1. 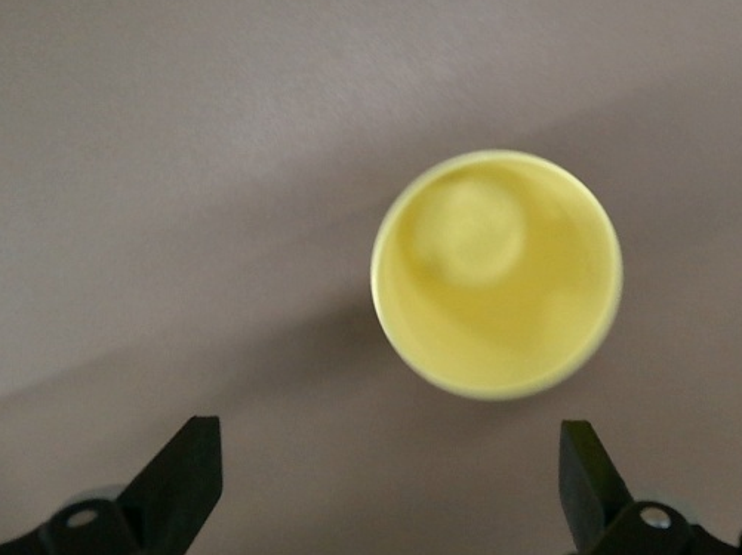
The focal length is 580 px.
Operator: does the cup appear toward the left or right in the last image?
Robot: right
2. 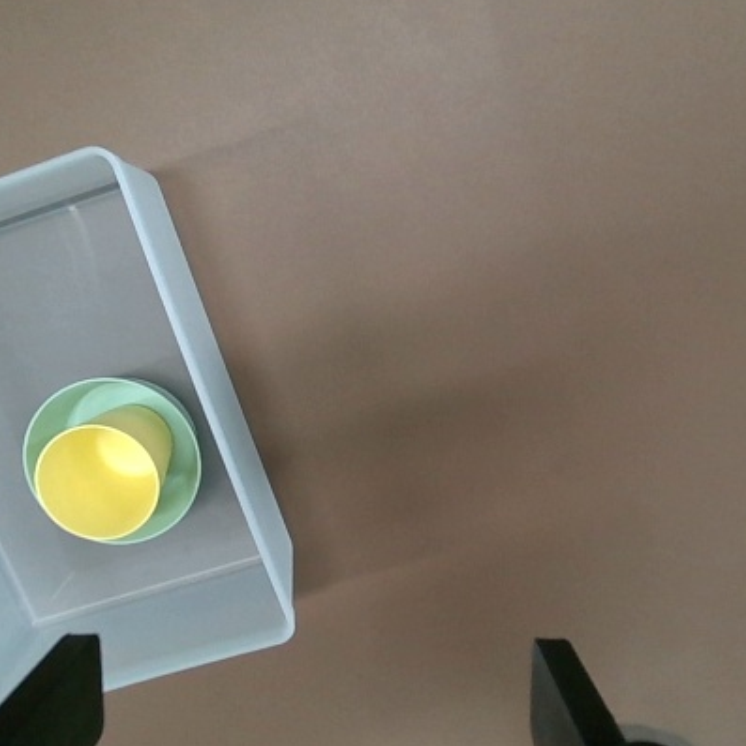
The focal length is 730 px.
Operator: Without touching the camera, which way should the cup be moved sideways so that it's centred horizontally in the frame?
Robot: right
